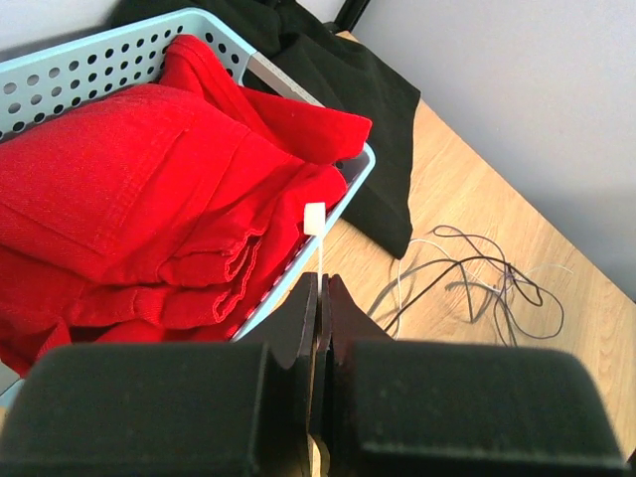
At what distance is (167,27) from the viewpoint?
0.31m

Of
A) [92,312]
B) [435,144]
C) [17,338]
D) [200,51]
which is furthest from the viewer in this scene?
[435,144]

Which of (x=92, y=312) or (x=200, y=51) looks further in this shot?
(x=200, y=51)

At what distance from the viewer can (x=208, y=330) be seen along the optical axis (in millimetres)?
220

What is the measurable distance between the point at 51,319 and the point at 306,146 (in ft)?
0.73

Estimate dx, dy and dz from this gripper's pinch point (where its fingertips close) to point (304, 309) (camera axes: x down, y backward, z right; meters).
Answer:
(0.001, 0.046, 0.003)

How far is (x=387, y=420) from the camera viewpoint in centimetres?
3.1

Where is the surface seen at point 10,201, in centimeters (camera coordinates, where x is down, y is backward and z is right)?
(-2.1, -20.7, -16.6)

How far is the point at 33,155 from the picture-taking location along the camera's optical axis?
224 millimetres

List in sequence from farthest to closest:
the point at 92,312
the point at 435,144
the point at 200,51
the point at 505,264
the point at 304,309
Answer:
the point at 435,144 > the point at 505,264 > the point at 200,51 > the point at 92,312 > the point at 304,309

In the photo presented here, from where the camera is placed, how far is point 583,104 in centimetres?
57.2

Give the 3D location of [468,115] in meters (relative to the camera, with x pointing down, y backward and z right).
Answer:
(-0.213, -0.668, 0.259)

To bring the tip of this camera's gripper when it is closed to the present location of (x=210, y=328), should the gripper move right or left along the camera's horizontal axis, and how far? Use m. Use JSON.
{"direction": "left", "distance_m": 0.055}

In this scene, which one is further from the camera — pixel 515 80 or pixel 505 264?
pixel 515 80

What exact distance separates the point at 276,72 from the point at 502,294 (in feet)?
1.18

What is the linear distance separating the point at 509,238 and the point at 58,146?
0.53 m

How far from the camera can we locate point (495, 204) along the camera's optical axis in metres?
0.57

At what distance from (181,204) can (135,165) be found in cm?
3.9

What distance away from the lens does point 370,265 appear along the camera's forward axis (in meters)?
0.39

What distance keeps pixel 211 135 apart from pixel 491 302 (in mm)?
358

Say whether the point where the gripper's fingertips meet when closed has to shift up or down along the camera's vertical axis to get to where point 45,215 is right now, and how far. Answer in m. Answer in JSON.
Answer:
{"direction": "up", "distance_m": 0.032}

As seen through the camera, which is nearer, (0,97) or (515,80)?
(0,97)

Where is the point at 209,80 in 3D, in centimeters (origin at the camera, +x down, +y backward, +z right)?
(-13.6, -33.2, -9.4)

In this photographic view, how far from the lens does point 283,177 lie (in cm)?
30.8

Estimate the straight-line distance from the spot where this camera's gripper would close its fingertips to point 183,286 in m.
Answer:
0.12

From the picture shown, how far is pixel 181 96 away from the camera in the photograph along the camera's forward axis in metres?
0.30

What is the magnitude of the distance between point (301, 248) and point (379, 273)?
149 mm
